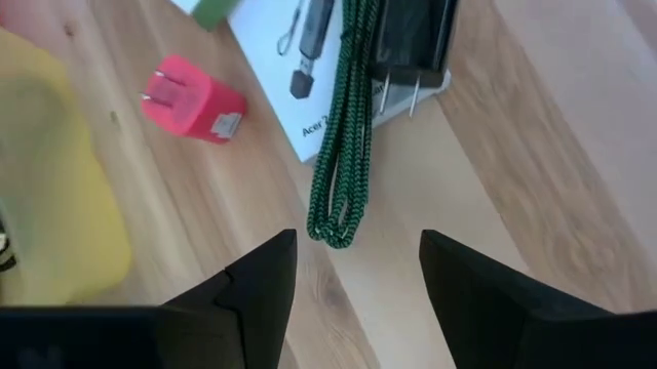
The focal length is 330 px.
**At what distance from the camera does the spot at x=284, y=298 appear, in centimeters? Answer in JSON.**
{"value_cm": 8.9}

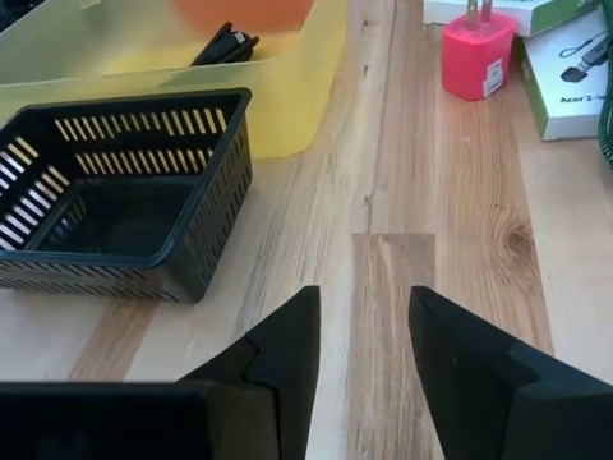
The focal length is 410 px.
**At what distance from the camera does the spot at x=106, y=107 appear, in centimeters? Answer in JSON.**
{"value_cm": 24.0}

